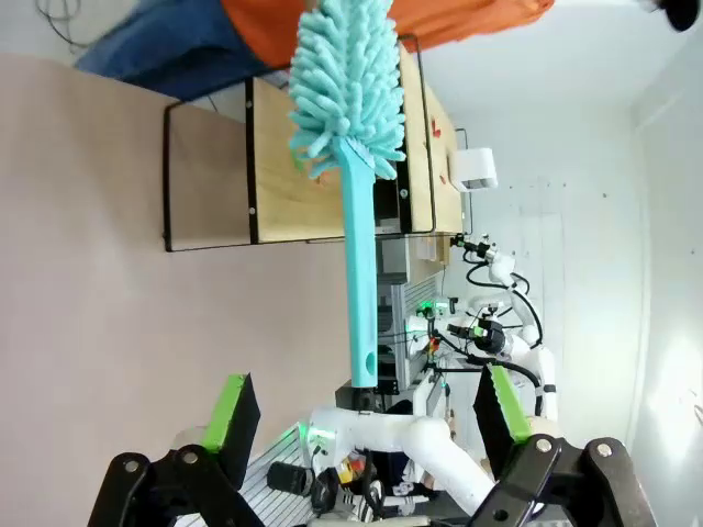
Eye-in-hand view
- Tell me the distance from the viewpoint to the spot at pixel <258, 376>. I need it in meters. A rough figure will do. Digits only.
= 0.69
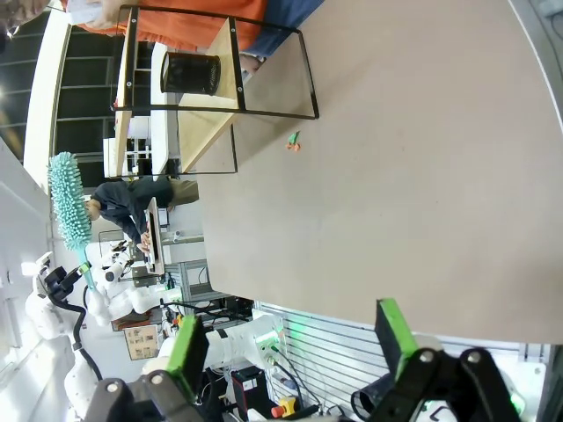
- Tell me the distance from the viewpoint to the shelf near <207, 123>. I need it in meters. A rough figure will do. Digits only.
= 0.62
